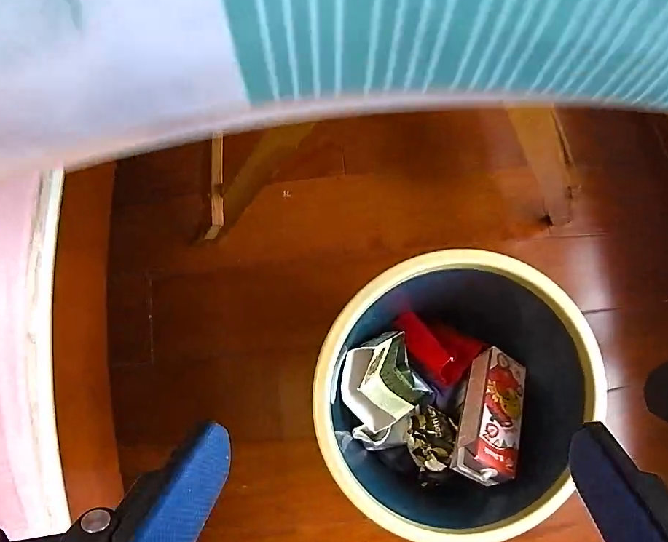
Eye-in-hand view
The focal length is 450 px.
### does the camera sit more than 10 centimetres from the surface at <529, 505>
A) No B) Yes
B

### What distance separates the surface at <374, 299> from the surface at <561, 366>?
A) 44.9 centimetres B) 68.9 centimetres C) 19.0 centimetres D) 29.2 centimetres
C

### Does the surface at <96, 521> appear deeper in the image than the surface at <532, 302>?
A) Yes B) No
B

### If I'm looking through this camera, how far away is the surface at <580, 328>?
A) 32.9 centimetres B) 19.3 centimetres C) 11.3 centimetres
A

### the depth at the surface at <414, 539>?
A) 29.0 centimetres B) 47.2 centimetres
A

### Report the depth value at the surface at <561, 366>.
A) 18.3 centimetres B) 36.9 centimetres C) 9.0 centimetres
B

